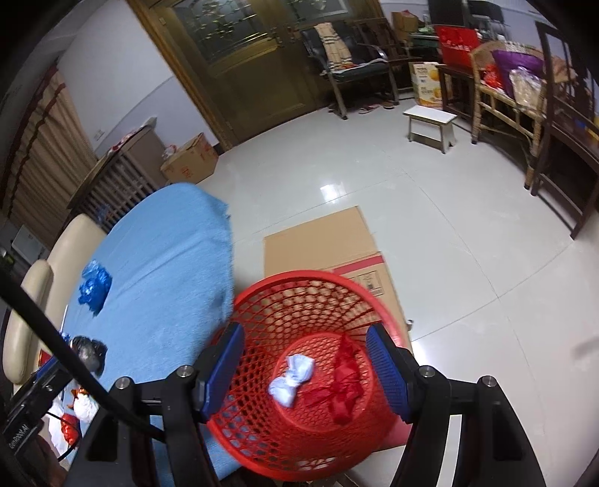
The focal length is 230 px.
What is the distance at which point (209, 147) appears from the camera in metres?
2.105

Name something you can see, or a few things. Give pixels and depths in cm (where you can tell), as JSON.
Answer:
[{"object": "crumpled light-blue mask", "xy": [292, 380], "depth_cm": 30.2}, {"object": "red scrap", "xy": [344, 390], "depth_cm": 26.6}, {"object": "red mesh basket", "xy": [310, 275]}, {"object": "small white stool", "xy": [430, 124], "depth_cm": 101.2}, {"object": "cream chair", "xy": [37, 299]}]

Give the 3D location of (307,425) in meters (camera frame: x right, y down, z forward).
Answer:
(0.006, 0.235, 0.277)

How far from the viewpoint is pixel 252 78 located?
1725 mm

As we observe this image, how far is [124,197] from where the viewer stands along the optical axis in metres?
1.687

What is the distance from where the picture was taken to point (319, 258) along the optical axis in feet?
1.423

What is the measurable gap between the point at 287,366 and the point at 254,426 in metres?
0.116

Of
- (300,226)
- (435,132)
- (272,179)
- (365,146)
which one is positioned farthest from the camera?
(272,179)

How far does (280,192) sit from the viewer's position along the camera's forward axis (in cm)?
139.5

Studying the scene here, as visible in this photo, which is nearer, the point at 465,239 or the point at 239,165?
the point at 465,239

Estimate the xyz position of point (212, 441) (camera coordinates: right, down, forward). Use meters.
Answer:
(-0.110, 0.216, 0.202)

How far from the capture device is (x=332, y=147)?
1496 mm

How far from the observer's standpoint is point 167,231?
380mm

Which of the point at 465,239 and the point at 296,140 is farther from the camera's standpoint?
the point at 296,140

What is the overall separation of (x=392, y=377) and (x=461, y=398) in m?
0.031

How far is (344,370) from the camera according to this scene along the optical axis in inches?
11.05

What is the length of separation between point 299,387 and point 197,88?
257.9 cm

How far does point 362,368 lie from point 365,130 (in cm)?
171.0
